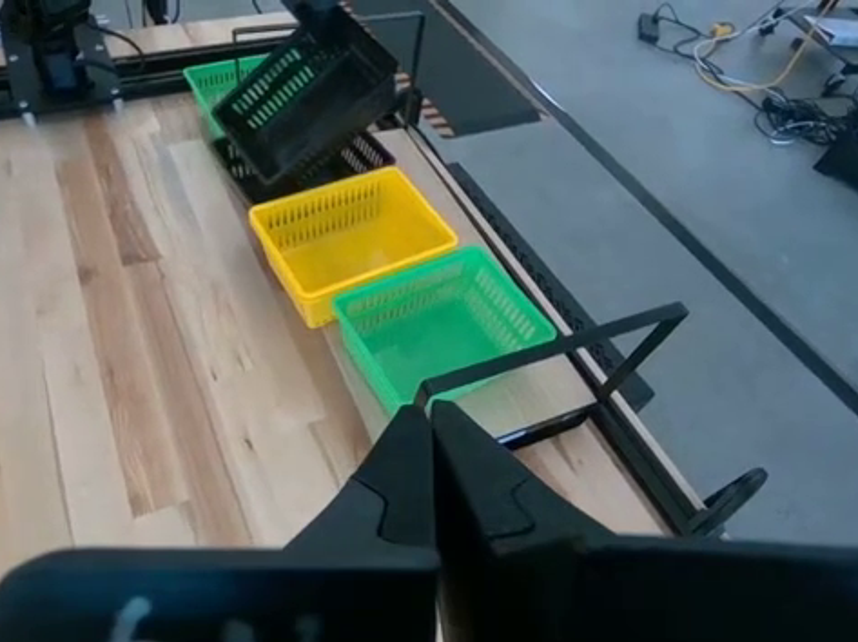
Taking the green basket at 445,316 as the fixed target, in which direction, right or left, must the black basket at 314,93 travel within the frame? Right
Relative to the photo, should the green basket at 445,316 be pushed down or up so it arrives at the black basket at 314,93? Up
